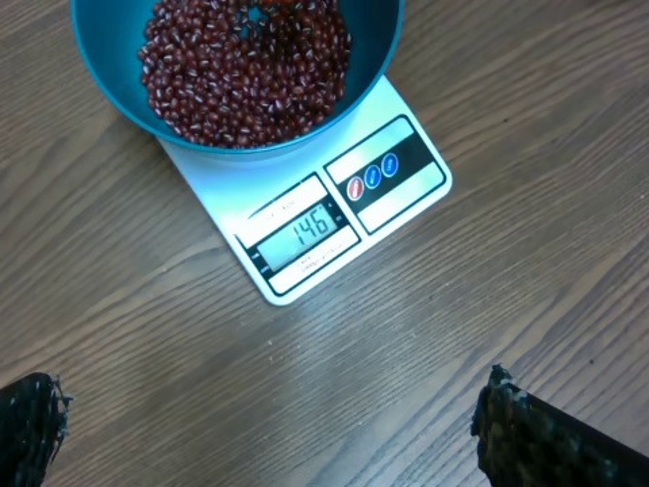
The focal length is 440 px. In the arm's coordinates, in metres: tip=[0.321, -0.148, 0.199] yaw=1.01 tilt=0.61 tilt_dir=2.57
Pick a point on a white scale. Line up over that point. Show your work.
White scale: pixel (306, 204)
Spot straight below the gripper: (269, 341)
Offset right in the image ≈ 0.023 m
Offset up in the image ≈ 0.089 m
Image right, in the arm's axes = (cos(yaw), sin(yaw)) = (cos(1.01), sin(1.01)) = (0.532, 0.847)
Image up, in the arm's axes = (-sin(yaw), cos(yaw)) = (-0.847, 0.532)
Move = offset right × image right + offset up × image up = 0.023 × (0.532, 0.847) + 0.089 × (-0.847, 0.532) = (-0.063, 0.067) m
Target = tip + move = (0.321, -0.148) + (-0.063, 0.067) = (0.258, -0.081) m
Length of the move = √((-0.063)² + 0.067²) = 0.092 m
Lined up before the move (within 0.02 m)? 0.092 ≥ 0.02, so no
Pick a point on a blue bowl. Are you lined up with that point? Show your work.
Blue bowl: pixel (111, 20)
Spot straight below the gripper: (269, 341)
Offset right in the image ≈ -0.092 m
Offset up in the image ≈ 0.180 m
Image right, in the arm's axes = (cos(yaw), sin(yaw)) = (cos(1.01), sin(1.01)) = (0.532, 0.847)
Image up, in the arm's axes = (-sin(yaw), cos(yaw)) = (-0.847, 0.532)
Move = offset right × image right + offset up × image up = -0.092 × (0.532, 0.847) + 0.180 × (-0.847, 0.532) = (-0.201, 0.018) m
Target = tip + move = (0.321, -0.148) + (-0.201, 0.018) = (0.120, -0.130) m
Length of the move = √((-0.201)² + 0.018²) = 0.202 m
Lined up (within 0.02 m)? 0.202 ≥ 0.02, so no
